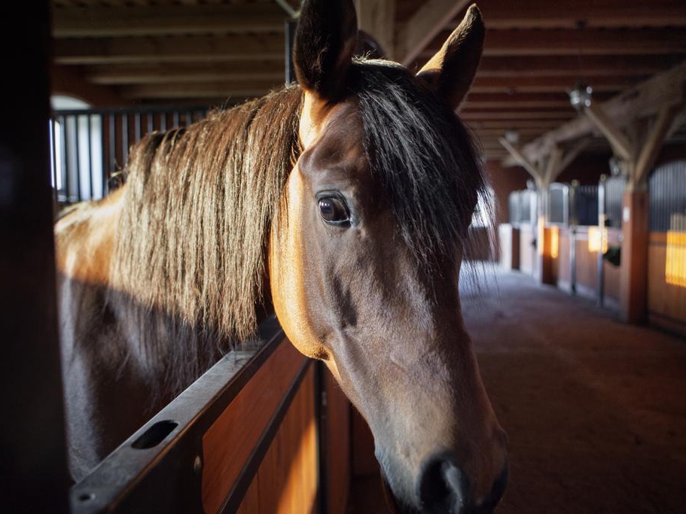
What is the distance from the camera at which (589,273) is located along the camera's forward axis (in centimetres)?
861

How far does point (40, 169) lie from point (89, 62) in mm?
7166

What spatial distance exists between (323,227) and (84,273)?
116 centimetres

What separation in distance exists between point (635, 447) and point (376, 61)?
11.3ft

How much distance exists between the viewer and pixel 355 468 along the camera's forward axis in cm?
287

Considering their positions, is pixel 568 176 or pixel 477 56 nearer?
pixel 477 56

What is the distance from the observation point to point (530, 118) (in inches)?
367

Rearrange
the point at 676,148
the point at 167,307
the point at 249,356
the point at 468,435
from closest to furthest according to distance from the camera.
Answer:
the point at 468,435
the point at 249,356
the point at 167,307
the point at 676,148

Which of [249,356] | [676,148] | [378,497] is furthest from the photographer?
[676,148]

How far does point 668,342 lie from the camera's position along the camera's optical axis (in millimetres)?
5618

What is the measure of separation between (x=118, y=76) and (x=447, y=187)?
7.16 metres

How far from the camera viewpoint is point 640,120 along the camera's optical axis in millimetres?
6787

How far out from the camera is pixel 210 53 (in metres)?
5.63

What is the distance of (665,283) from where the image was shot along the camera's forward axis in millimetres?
6237

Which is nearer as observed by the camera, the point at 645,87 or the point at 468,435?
the point at 468,435

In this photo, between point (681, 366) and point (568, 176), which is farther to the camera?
point (568, 176)

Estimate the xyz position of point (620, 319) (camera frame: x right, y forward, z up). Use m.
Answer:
(4.51, 6.84, -1.01)

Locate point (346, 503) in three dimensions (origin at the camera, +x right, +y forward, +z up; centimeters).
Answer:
(2, 251, -145)

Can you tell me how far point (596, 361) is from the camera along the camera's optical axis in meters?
4.96

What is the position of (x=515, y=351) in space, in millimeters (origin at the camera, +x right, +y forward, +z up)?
(2201, 5405, -1199)

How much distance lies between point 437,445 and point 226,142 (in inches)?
40.5

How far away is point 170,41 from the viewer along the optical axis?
18.1ft

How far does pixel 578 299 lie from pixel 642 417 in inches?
219
